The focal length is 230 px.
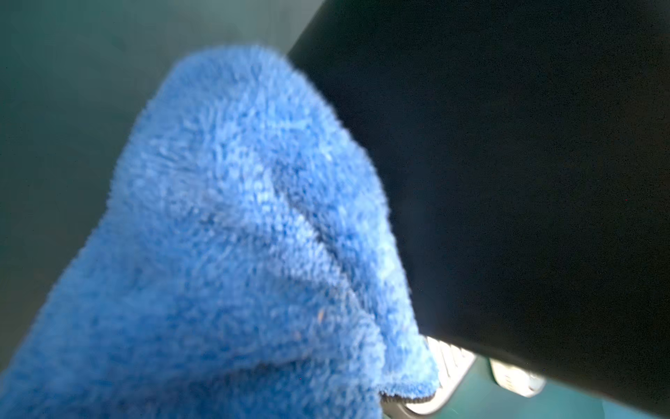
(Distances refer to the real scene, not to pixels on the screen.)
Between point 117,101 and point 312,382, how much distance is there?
0.107 metres

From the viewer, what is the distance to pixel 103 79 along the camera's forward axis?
8.1cm

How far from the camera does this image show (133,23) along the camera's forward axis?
86mm

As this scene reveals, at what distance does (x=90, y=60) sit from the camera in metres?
0.079

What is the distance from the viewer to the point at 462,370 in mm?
148

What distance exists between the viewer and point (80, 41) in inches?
3.05

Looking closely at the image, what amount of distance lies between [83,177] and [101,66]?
3.6 cm

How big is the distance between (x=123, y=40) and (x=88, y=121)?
31 millimetres

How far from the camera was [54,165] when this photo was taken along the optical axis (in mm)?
72

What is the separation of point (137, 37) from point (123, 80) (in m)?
0.017

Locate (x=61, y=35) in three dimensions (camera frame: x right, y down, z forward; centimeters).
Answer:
(-8.6, -5.4, 7.5)

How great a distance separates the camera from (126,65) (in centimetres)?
8.5

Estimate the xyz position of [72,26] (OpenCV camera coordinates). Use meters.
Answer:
(-0.085, -0.058, 0.077)

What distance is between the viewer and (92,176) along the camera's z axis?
7.8cm

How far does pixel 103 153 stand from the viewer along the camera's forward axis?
80 millimetres

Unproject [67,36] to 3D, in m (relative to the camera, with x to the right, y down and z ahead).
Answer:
(-0.085, -0.054, 0.076)
